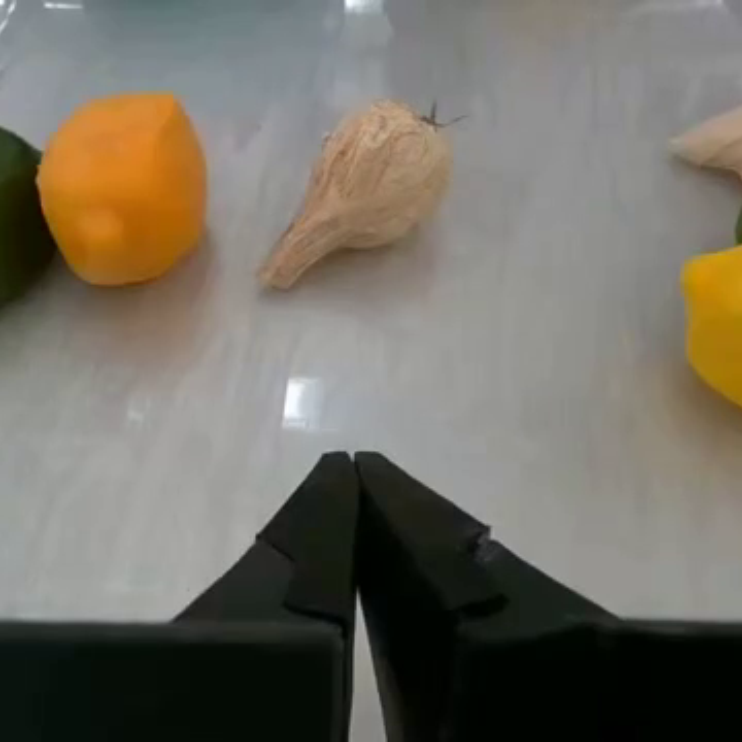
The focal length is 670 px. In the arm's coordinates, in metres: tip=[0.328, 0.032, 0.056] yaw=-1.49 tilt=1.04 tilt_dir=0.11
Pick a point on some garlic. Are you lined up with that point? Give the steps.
Garlic: pixel (378, 184)
Where the gripper would land if lowered vertically: (350, 629)
Gap right in the image: about 0.014 m
Gap up in the image: about 0.121 m
Image right, in the arm's axes = (cos(yaw), sin(yaw)) = (cos(-1.49), sin(-1.49)) = (0.081, -0.997)
Image up, in the arm's axes = (-sin(yaw), cos(yaw)) = (0.997, 0.081)
Move = gap right * image right + gap up * image up = 0.014 * (0.081, -0.997) + 0.121 * (0.997, 0.081) = (0.122, -0.004) m
Target = tip + move = (0.328, 0.032) + (0.122, -0.004) = (0.450, 0.028) m
Length of the move = sqrt(0.122^2 + (-0.004)^2) = 0.122 m
Lined up (within 0.02 m)? 0.122 >= 0.02, so no
